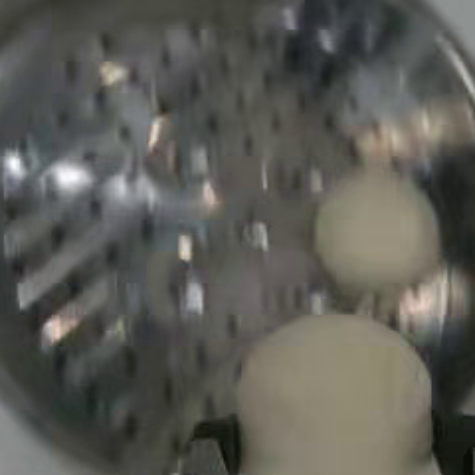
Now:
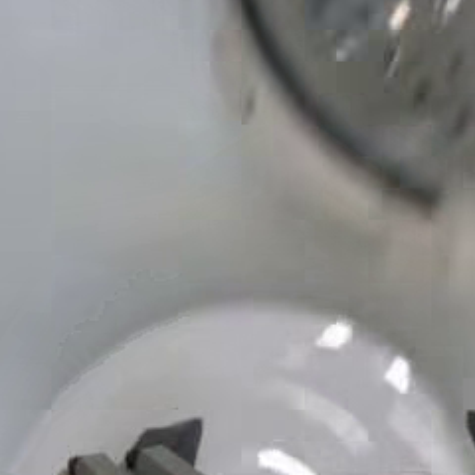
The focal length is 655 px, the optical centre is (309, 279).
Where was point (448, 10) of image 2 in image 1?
[188, 305]
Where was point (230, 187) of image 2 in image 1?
[11, 449]
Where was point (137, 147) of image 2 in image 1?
out of view
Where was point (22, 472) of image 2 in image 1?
out of view
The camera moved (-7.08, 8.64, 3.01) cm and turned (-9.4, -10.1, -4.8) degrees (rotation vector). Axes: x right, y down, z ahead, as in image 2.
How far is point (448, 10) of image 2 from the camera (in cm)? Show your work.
Same point in image 1: (188, 305)
Lens distortion: small
With the camera's turn undone = (188, 305) rotated by (9.4, 10.1, 4.8) degrees = (307, 192)
Parallax in y = 192 - 10 = 182 px
Pixels from centre = 192 - 279 = -87 px
Depth = (focal length · move down - pixels from centre · move ahead) / parallax = (655 · 8.64 - (-87) · 3.01) / 182 = (5659.2 - (-261.87)) / 182 = 5921.07 / 182 = 32.5 cm
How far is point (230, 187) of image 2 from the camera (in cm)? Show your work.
Same point in image 1: (11, 449)
Lens distortion: small
With the camera's turn undone = (11, 449) rotated by (9.4, 10.1, 4.8) degrees = (139, 313)
Parallax in y = 313 - 187 = 126 px
Pixels from centre = 313 - 279 = 34 px
Depth = (focal length · move down - pixels from centre · move ahead) / parallax = (655 · 8.64 - 34 · 3.01) / 126 = (5659.2 - 102.34) / 126 = 5556.86 / 126 = 44.1 cm
